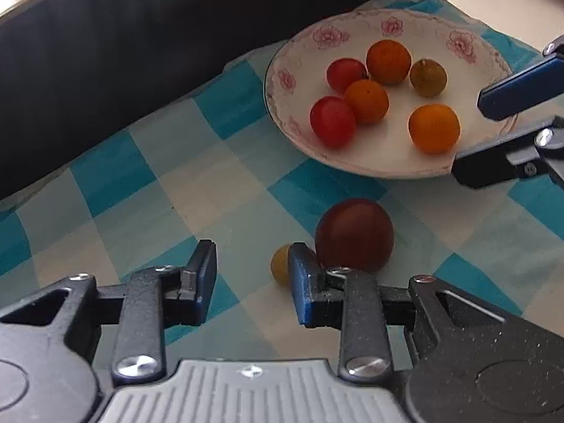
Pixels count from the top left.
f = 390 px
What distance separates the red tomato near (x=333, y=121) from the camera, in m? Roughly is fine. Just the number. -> 0.23
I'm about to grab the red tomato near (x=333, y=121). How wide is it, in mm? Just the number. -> 27
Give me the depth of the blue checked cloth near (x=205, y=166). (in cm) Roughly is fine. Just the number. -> 27
